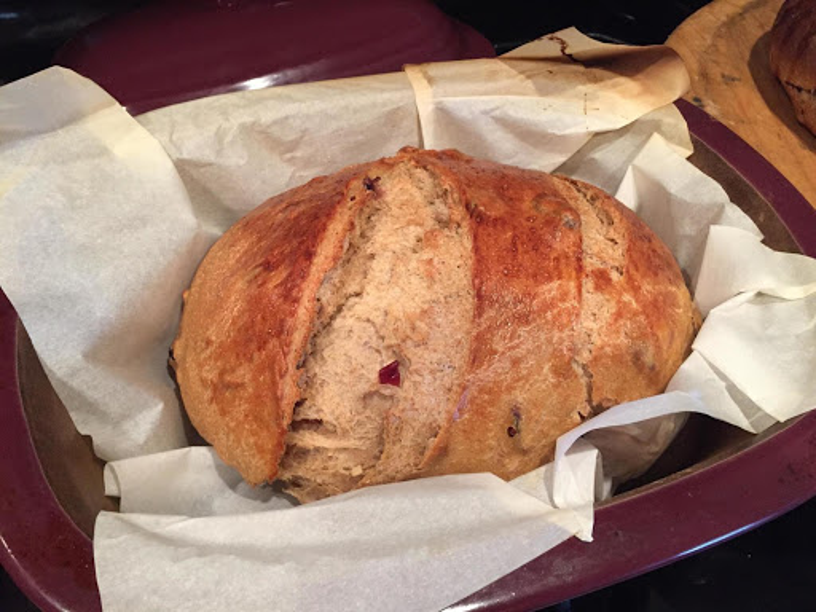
max dimension of the round bread loaf near (423, 325): 0.230 m
the round bread loaf near (423, 325) width, estimated: 0.143 m
